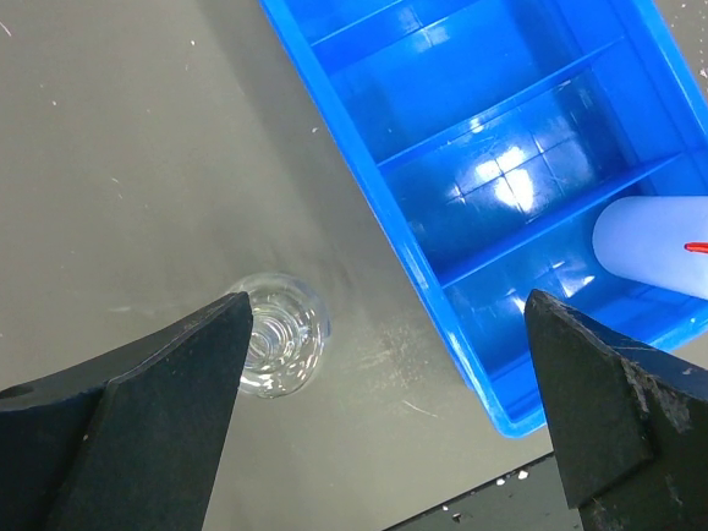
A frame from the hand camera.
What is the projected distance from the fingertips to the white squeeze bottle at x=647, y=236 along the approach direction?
approx. 9.9 centimeters
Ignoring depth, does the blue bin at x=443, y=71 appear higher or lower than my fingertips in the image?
higher
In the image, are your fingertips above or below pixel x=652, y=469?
above
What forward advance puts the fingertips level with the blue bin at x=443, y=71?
approx. 23.8 centimeters
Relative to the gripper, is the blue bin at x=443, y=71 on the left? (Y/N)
N
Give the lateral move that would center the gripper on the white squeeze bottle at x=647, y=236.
right: 15.1 centimeters
